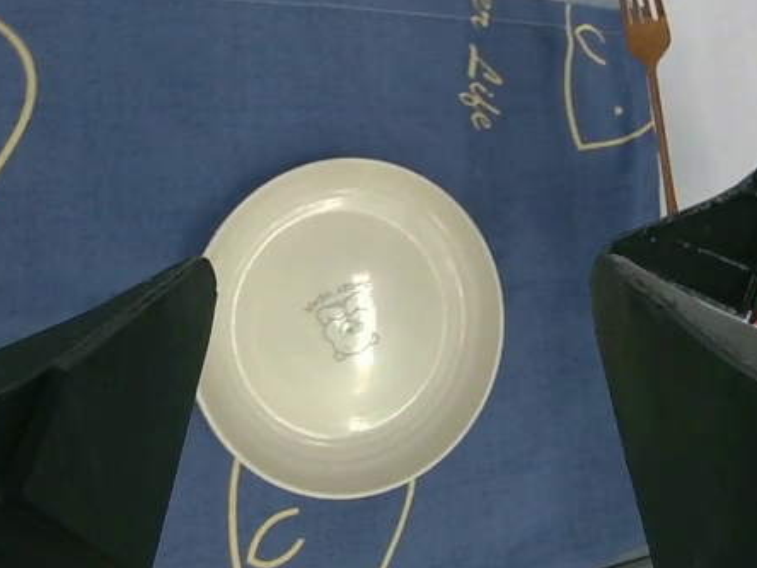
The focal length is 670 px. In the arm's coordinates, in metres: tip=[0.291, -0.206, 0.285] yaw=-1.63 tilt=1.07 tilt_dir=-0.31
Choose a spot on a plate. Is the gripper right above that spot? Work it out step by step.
Plate: pixel (355, 353)
Spot straight below the gripper: (217, 283)
Offset right in the image ≈ 0.086 m
Offset up in the image ≈ -0.044 m
Image right, in the arm's axes = (cos(yaw), sin(yaw)) = (cos(-1.63), sin(-1.63)) = (-0.059, -0.998)
Image up, in the arm's axes = (-sin(yaw), cos(yaw)) = (0.998, -0.059)
Move = offset right · image right + offset up · image up = 0.086 · (-0.059, -0.998) + (-0.044) · (0.998, -0.059) = (-0.049, -0.083) m
Target = tip + move = (0.291, -0.206) + (-0.049, -0.083) = (0.242, -0.289) m
Length of the move = √((-0.049)² + (-0.083)²) = 0.096 m
Lined up (within 0.02 m)? 0.096 ≥ 0.02, so no
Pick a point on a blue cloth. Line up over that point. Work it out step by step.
Blue cloth: pixel (138, 89)
Spot straight below the gripper: (217, 283)
Offset right in the image ≈ -0.049 m
Offset up in the image ≈ 0.110 m
Image right, in the arm's axes = (cos(yaw), sin(yaw)) = (cos(-1.63), sin(-1.63)) = (-0.059, -0.998)
Image up, in the arm's axes = (-sin(yaw), cos(yaw)) = (0.998, -0.059)
Move = offset right · image right + offset up · image up = -0.049 · (-0.059, -0.998) + 0.110 · (0.998, -0.059) = (0.113, 0.042) m
Target = tip + move = (0.291, -0.206) + (0.113, 0.042) = (0.404, -0.164) m
Length of the move = √(0.113² + 0.042²) = 0.121 m
Already lined up (within 0.02 m)? 0.121 ≥ 0.02, so no
